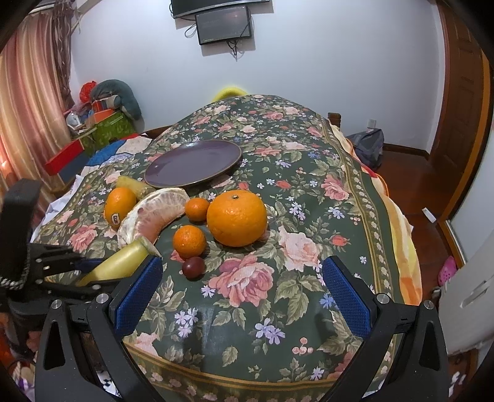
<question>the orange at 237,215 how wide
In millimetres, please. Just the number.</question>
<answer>63</answer>
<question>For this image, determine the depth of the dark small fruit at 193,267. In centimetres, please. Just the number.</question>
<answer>17.6</answer>
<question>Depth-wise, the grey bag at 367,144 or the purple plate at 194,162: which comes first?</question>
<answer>purple plate</answer>
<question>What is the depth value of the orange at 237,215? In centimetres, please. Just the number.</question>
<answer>18.7</answer>
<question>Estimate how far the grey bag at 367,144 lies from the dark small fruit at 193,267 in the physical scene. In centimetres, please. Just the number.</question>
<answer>146.2</answer>
